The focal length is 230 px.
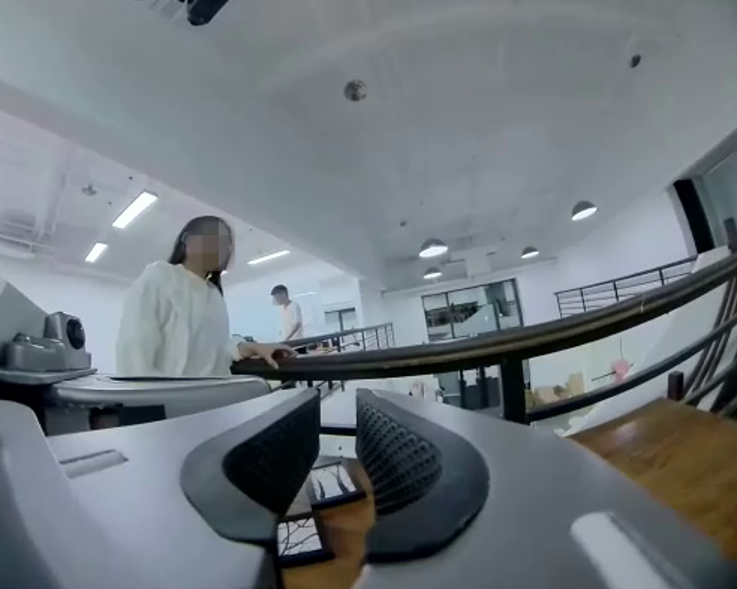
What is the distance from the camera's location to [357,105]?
2081mm

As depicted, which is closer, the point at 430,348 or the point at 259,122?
the point at 430,348

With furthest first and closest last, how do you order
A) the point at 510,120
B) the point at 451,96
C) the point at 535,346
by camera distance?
the point at 510,120 → the point at 451,96 → the point at 535,346

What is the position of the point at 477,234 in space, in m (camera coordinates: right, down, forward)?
(2.955, -1.560, 5.762)

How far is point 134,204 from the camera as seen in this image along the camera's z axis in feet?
5.669

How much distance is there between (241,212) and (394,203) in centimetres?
306.1

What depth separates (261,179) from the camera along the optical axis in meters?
1.841

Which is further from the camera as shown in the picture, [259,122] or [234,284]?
[234,284]

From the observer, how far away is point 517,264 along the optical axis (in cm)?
604.3

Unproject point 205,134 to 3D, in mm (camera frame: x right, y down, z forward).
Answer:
(-1203, -1202, 1191)

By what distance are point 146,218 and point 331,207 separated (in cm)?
353.7

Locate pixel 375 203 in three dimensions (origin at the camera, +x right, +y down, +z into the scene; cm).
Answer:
(14.9, -168.9, 399.7)

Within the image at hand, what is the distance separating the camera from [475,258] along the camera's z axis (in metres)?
6.019

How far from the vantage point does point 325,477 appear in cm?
45.2

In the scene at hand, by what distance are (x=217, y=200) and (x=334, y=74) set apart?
1738mm

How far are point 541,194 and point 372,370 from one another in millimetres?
5806

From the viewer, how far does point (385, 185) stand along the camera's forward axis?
3561mm

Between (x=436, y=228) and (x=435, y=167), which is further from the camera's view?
(x=436, y=228)

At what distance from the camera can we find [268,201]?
1977mm

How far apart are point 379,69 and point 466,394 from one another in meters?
7.416

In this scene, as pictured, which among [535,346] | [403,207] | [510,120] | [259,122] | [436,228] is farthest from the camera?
[436,228]

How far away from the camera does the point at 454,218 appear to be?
4.877m

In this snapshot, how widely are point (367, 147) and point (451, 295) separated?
516.0cm
